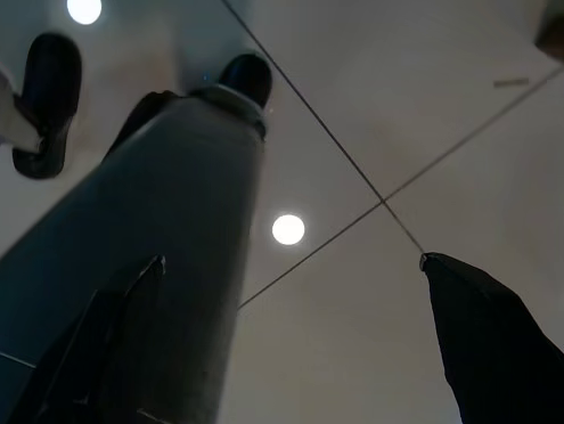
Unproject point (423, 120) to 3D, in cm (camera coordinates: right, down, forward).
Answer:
(18.1, -11.8, 60.2)

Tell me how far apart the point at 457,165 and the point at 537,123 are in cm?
11.0

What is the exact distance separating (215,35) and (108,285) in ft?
1.69

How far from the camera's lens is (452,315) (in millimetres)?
104

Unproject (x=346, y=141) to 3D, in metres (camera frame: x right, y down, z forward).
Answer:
(0.084, -0.091, 0.607)

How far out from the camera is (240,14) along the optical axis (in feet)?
1.79

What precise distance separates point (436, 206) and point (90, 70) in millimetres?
489

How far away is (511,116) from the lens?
604 millimetres

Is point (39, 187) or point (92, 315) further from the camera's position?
point (39, 187)

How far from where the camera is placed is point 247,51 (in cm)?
56.1

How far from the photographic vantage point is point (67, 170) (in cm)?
60.0

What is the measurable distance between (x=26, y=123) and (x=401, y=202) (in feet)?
1.54

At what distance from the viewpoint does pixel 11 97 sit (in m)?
0.42

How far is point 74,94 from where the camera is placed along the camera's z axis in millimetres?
548

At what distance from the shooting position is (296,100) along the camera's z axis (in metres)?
0.58

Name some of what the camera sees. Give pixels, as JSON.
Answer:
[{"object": "white tiled floor", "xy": [369, 70]}]

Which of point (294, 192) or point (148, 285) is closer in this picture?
point (148, 285)
